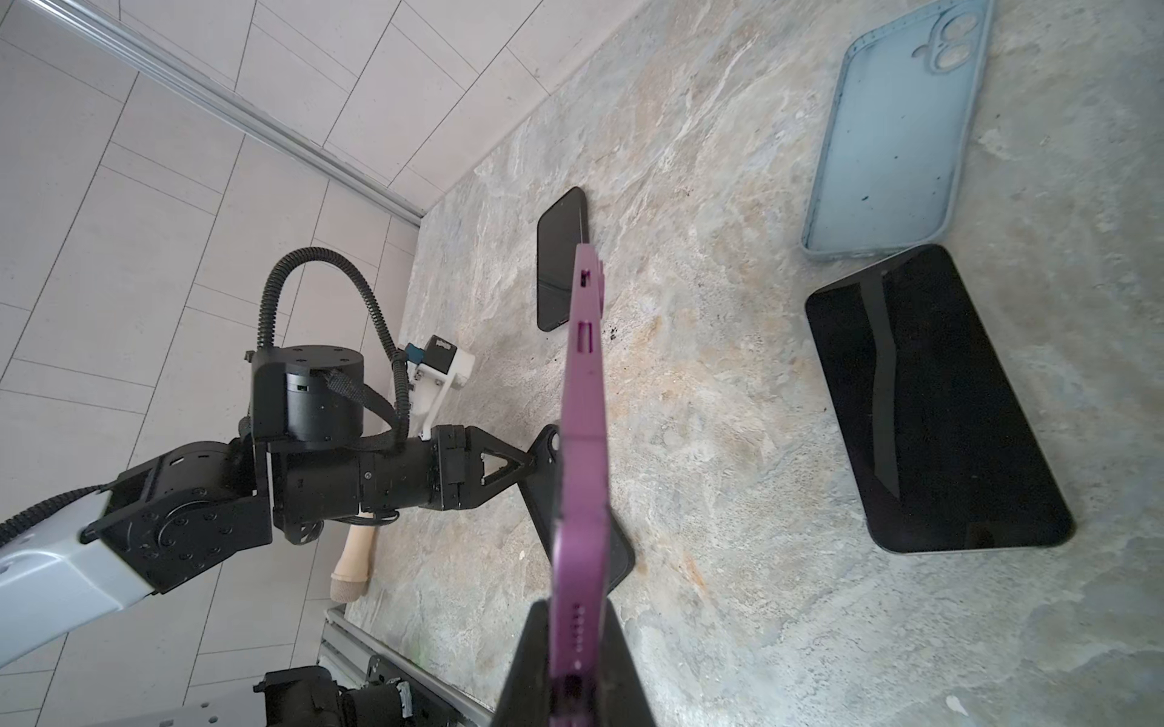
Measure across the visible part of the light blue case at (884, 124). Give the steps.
True size ≈ 8.3 cm
Endpoints: (830, 113), (966, 143)
Apparent size = sqrt((966 - 830)^2 + (143 - 113)^2) = 139 px
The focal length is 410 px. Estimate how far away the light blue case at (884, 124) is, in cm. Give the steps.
Distance = focal length * true size / apparent size = 410 * 8.3 / 139 = 24.5 cm
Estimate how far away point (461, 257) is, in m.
0.662
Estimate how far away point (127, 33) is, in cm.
58.0
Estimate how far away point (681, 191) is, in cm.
36.5
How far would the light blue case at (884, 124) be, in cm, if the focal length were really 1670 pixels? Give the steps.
Distance = focal length * true size / apparent size = 1670 * 8.3 / 139 = 99.7 cm
